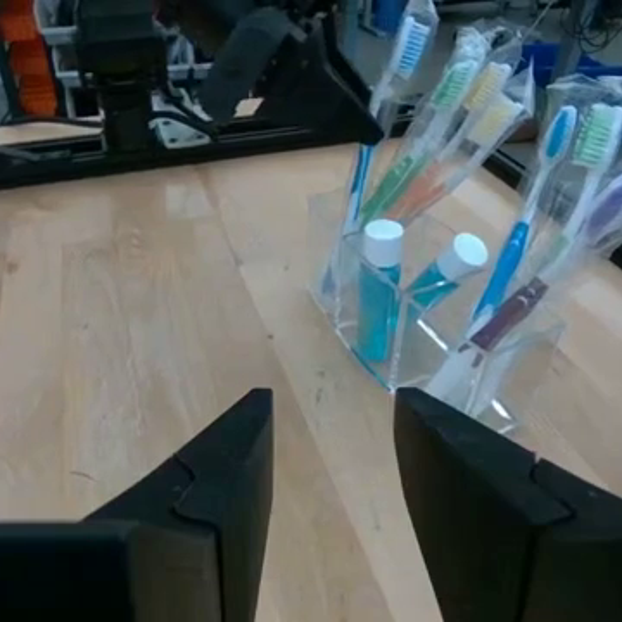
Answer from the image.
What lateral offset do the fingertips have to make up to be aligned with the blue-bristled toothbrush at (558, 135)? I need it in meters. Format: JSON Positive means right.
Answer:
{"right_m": 0.129}
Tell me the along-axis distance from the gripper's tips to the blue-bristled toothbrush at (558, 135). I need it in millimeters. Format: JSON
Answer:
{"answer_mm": 196}
